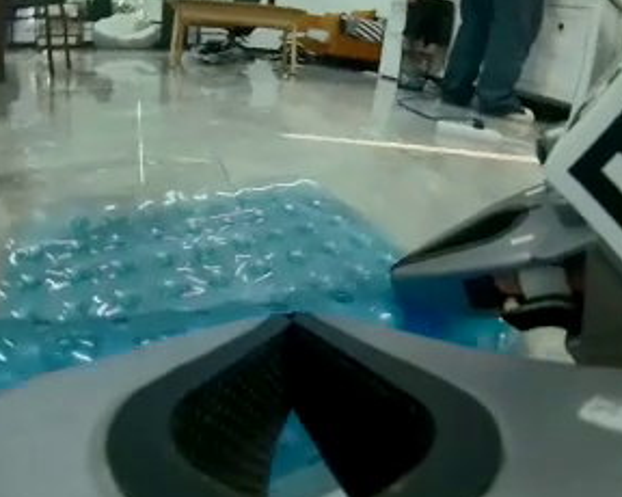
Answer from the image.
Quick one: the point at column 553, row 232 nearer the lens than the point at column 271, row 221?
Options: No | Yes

Yes

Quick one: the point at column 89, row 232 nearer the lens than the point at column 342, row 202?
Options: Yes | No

Yes

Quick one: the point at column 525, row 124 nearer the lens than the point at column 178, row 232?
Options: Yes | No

No

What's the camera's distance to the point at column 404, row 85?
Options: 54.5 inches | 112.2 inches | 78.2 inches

78.2 inches

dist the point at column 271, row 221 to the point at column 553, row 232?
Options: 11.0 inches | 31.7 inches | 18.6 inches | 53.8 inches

11.0 inches

